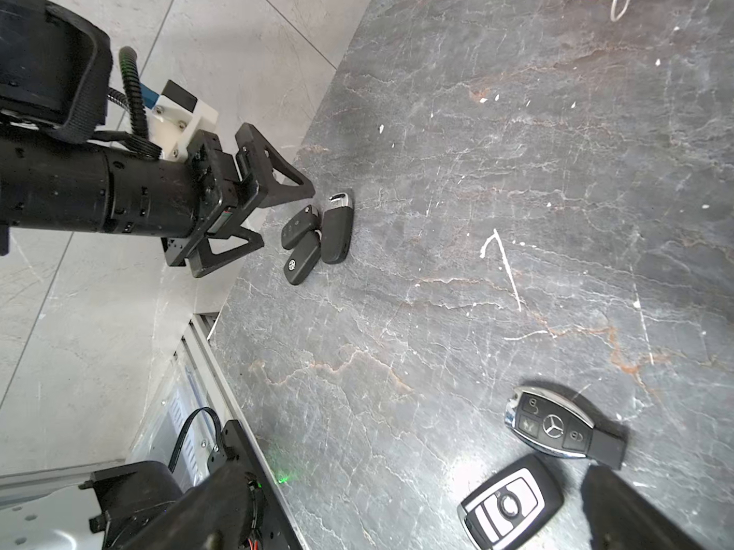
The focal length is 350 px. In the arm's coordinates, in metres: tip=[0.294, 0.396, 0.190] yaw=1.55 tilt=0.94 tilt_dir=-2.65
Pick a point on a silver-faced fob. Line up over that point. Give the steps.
Silver-faced fob: pixel (509, 508)
Where the gripper would land: (559, 438)
Offset right in the picture ≈ -0.037 m
Offset up in the picture ≈ -0.042 m
Picture right, in the arm's axes = (cos(yaw), sin(yaw)) = (cos(1.55), sin(1.55)) = (0.021, 1.000)
Picture up, in the arm's axes = (-sin(yaw), cos(yaw)) = (-1.000, 0.021)
Move = offset right × picture right + offset up × picture up = -0.037 × (0.021, 1.000) + (-0.042) × (-1.000, 0.021) = (0.041, -0.038) m
Target = tip + move = (0.294, 0.396) + (0.041, -0.038) = (0.335, 0.358) m
Length of the move = √(0.041² + (-0.038)²) = 0.056 m
Lined up before moving (within 0.02 m)? 0.056 ≥ 0.02, so no
